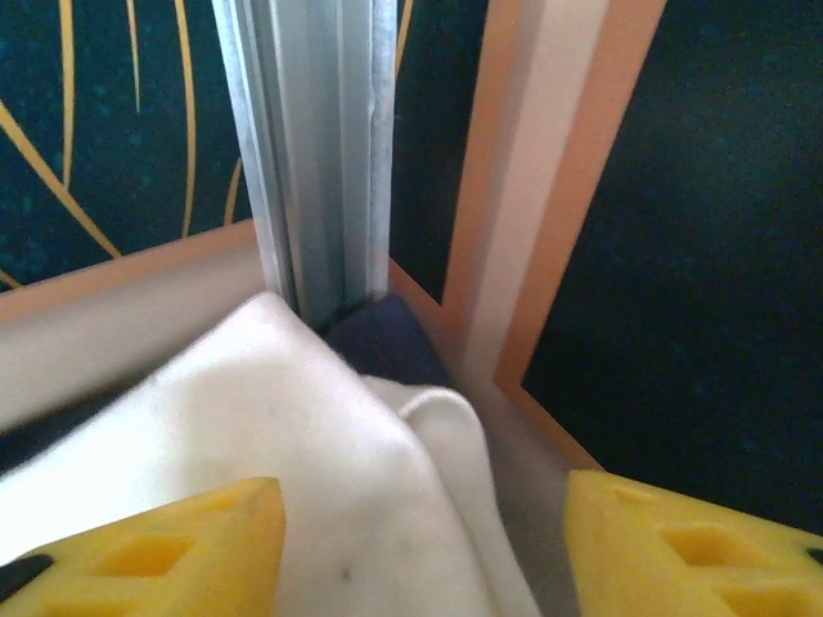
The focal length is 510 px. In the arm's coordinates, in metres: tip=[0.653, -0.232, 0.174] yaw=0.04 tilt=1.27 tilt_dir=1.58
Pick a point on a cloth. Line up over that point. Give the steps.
Cloth: at (297, 438)
Going straight down, the gripper lands at: (413, 558)
Offset right in the image ≈ -0.029 m
Offset up in the image ≈ 0.026 m
Image right, in the arm's axes = (cos(yaw), sin(yaw)) = (cos(0.04), sin(0.04)) = (0.999, 0.040)
Image up, in the arm's axes = (-sin(yaw), cos(yaw)) = (-0.040, 0.999)
Move = offset right × image right + offset up × image up = -0.029 × (0.999, 0.040) + 0.026 × (-0.040, 0.999) = (-0.030, 0.025) m
Goal = tip + move = (0.653, -0.232) + (-0.030, 0.025) = (0.623, -0.207) m
Distance to move = √((-0.030)² + 0.025²) = 0.039 m
Lined up to begin with (within 0.02 m)? 0.039 ≥ 0.02, so no
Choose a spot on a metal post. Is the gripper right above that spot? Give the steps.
Metal post: at (310, 154)
Going straight down, the gripper lands at: (413, 558)
Offset right in the image ≈ -0.036 m
Offset up in the image ≈ 0.123 m
Image right, in the arm's axes = (cos(yaw), sin(yaw)) = (cos(0.04), sin(0.04)) = (0.999, 0.040)
Image up, in the arm's axes = (-sin(yaw), cos(yaw)) = (-0.040, 0.999)
Move = offset right × image right + offset up × image up = -0.036 × (0.999, 0.040) + 0.123 × (-0.040, 0.999) = (-0.041, 0.121) m
Goal = tip + move = (0.653, -0.232) + (-0.041, 0.121) = (0.612, -0.111) m
Distance to move = √((-0.041)² + 0.121²) = 0.128 m
Lined up (within 0.02 m)? 0.128 ≥ 0.02, so no
